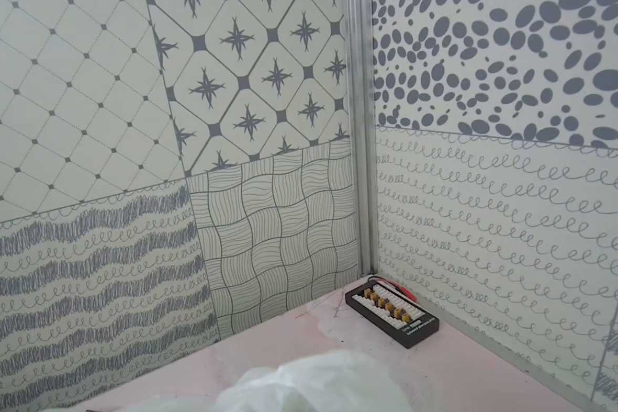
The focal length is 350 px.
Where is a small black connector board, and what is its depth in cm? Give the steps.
Location: (377, 301)
Opposite edges: (358, 286), (427, 337)
Size in pixels = sqrt((427 - 358)^2 + (337 - 286)^2) = 86 px
True size: about 14.0 cm
Depth = focal length * true size / size in pixels = 350 * 14.0 / 86 = 57.0 cm
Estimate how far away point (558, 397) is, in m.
0.409
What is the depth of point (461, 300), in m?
0.559
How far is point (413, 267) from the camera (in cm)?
63.9
